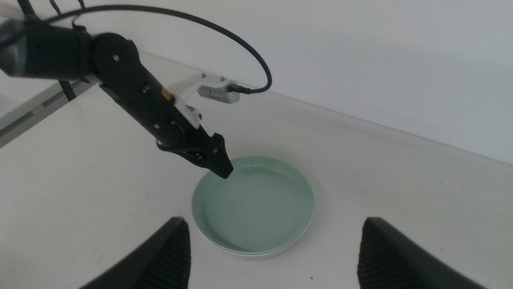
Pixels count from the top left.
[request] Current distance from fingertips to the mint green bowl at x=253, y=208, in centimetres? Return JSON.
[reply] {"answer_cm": 44.0}
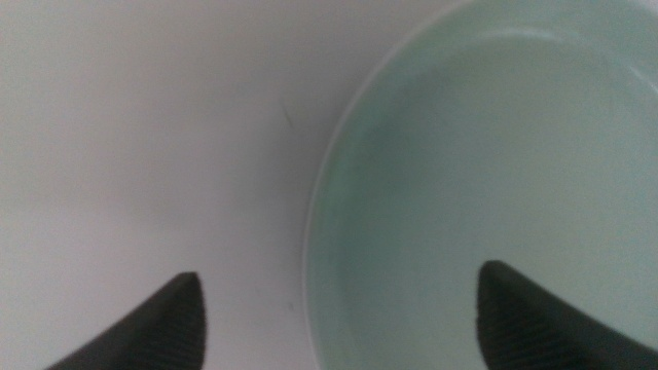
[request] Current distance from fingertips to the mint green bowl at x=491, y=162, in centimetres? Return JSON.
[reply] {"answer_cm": 8.9}
